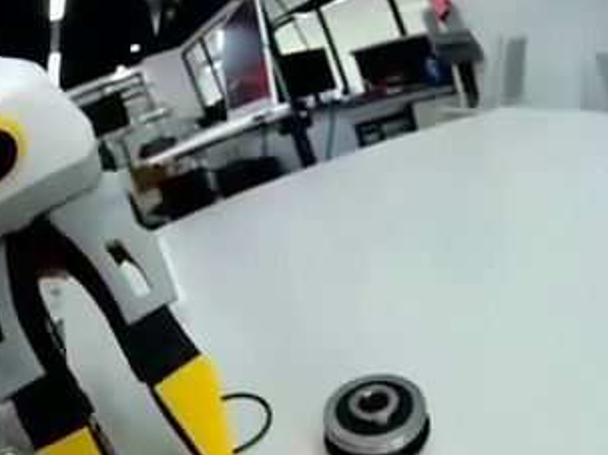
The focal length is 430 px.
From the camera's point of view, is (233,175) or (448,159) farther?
(233,175)

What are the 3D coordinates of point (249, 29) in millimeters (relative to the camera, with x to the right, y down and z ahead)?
(-81, -383, 742)

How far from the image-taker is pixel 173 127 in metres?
4.056

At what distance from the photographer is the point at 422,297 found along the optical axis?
254 mm

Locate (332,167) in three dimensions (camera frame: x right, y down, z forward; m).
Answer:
(0.047, -0.096, 0.674)

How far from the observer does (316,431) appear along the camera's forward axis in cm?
16.8

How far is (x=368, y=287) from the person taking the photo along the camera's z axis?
282 millimetres

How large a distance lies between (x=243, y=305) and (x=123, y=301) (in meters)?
0.170

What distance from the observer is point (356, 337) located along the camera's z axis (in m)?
0.229

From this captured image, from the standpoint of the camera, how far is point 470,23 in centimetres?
187.8

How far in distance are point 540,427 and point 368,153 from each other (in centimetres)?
61.8

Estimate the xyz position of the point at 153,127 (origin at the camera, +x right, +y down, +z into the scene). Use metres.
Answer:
(-1.433, -1.042, 3.944)

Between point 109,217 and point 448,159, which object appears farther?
point 448,159

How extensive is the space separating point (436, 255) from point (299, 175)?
404 mm

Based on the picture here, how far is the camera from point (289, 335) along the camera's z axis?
0.808ft

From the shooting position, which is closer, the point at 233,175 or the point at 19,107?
the point at 19,107

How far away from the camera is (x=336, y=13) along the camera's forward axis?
3381mm

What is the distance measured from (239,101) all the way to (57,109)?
2.623 ft

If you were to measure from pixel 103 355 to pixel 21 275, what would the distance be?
17.4cm

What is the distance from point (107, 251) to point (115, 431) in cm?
11.8

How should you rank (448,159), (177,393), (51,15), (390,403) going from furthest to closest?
(51,15) → (448,159) → (390,403) → (177,393)

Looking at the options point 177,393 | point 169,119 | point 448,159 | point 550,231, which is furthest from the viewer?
point 169,119

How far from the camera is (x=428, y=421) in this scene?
146 millimetres
